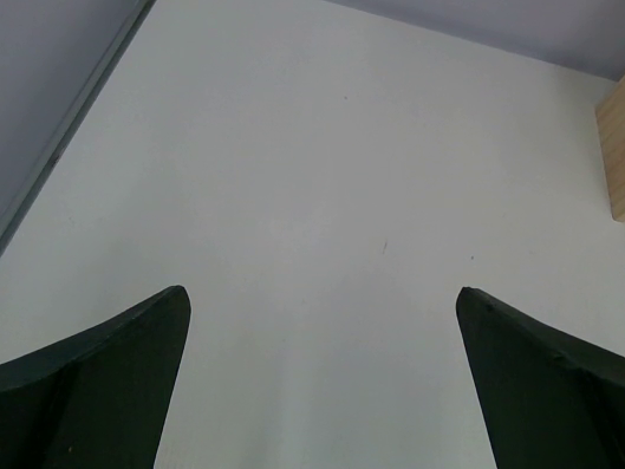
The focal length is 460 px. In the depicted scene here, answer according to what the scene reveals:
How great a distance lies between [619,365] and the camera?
0.270 ft

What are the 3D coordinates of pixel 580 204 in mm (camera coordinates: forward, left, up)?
(539, -323, 36)

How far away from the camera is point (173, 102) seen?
1.710ft

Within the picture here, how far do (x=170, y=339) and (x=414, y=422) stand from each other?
1.005 feet

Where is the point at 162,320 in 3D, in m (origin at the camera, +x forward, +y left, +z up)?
(0.126, 0.041, -0.023)

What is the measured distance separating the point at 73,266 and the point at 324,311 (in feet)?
0.730

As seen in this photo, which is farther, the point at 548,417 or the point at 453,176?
the point at 453,176

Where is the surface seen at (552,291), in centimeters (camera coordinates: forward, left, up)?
(46.9, -25.1, -5.9)

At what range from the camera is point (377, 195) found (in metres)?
0.497

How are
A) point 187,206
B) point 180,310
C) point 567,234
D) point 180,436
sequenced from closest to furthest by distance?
point 180,310 → point 180,436 → point 187,206 → point 567,234

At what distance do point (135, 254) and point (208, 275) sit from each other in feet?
0.224

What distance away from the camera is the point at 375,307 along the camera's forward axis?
1.410 ft

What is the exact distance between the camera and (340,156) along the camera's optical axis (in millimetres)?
518

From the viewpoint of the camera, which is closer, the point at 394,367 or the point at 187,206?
the point at 394,367

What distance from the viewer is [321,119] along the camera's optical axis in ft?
1.780

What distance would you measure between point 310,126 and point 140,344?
449 mm

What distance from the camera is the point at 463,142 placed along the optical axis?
0.560m

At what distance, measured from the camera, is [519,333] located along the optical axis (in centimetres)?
10.2

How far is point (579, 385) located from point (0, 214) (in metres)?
0.488

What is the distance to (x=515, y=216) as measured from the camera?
51.3 centimetres

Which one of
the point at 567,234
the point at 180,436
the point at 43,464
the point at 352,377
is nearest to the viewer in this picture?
the point at 43,464

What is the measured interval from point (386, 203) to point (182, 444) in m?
0.300
